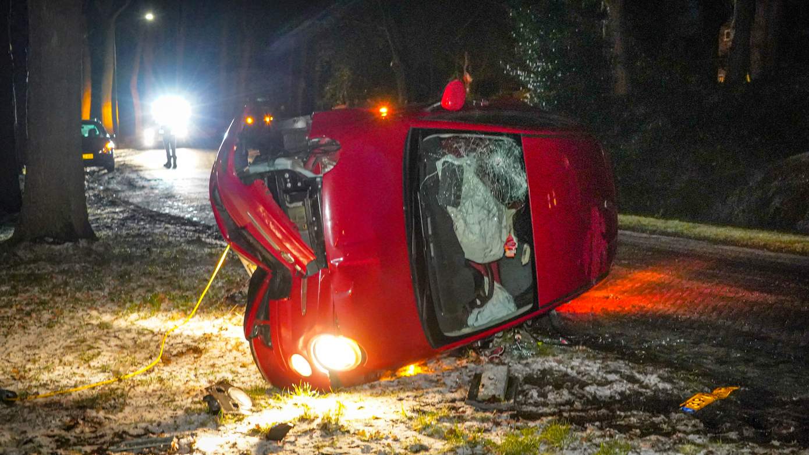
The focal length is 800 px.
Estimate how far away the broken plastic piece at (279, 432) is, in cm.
433.6
